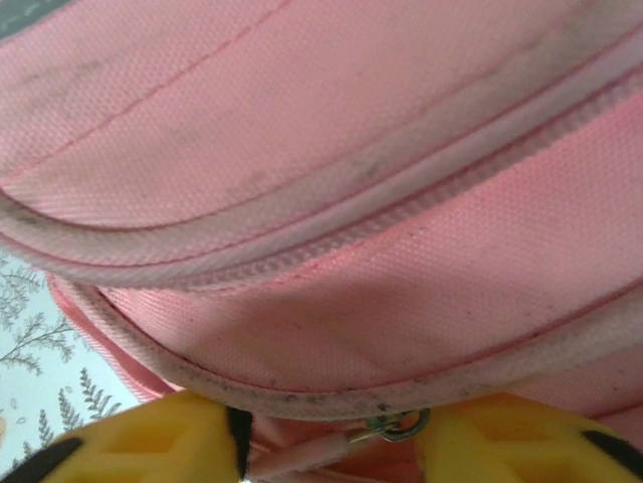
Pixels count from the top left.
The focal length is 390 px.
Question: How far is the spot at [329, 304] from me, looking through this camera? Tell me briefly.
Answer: Seen from the camera, the spot at [329, 304] lies at a depth of 6.5 cm.

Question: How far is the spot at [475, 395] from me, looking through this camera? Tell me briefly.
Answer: Seen from the camera, the spot at [475, 395] lies at a depth of 6.7 cm.

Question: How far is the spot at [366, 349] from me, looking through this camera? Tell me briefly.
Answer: Seen from the camera, the spot at [366, 349] lies at a depth of 6.8 cm.

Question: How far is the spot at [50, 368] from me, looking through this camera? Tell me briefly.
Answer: Seen from the camera, the spot at [50, 368] lies at a depth of 23.9 cm.

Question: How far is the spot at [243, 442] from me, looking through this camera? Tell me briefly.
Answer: Seen from the camera, the spot at [243, 442] lies at a depth of 8.0 cm.

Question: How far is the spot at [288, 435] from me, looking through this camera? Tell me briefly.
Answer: Seen from the camera, the spot at [288, 435] lies at a depth of 9.0 cm.

